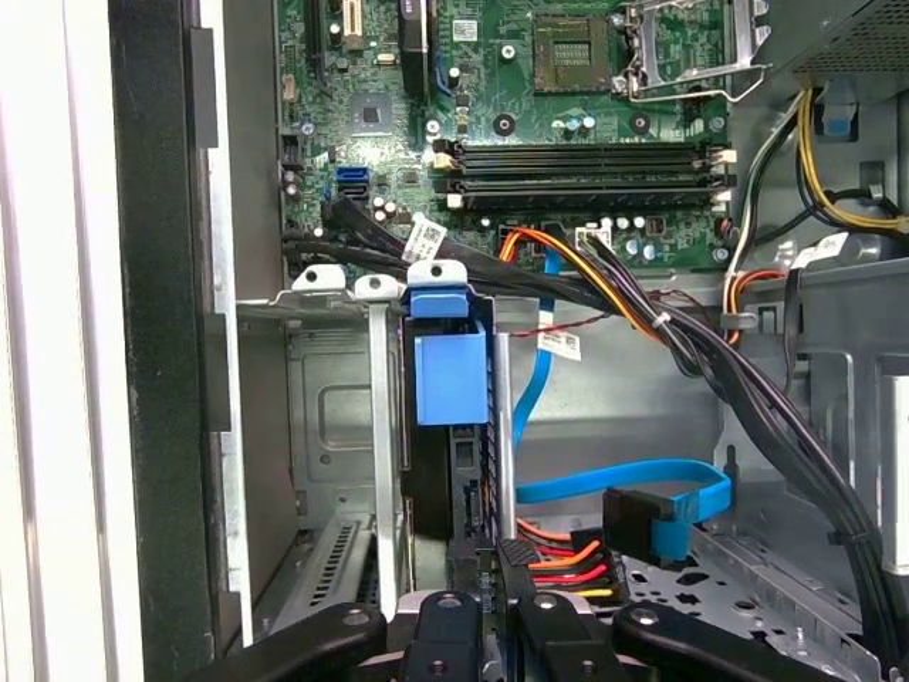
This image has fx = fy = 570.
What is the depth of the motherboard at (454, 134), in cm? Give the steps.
Real span ≈ 24.5 cm
Edge pixels: (280, 134), (727, 134)
Apparent span = 727 − 280 = 447 px
Depth = focal length × real span / apparent span = 570 × 24.5 / 447 = 31.2 cm
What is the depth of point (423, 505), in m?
0.171
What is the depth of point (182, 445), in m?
0.146
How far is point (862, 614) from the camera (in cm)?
19.8
